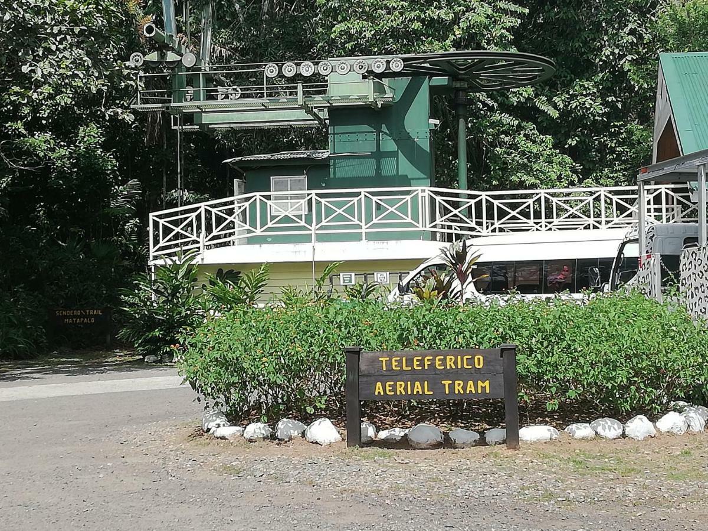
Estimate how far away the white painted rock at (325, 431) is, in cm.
787.9
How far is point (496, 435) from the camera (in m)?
7.70
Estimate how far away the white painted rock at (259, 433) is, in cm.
808.6
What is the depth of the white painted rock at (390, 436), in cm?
784.4
